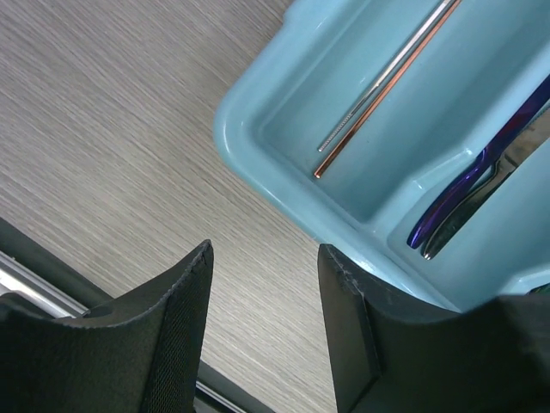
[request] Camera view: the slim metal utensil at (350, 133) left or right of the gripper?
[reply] right
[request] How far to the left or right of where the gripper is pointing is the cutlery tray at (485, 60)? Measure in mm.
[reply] 173mm right
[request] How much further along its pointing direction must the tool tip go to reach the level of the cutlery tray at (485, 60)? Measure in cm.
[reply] 18cm
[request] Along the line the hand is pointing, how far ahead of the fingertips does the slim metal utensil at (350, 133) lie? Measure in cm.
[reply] 14cm
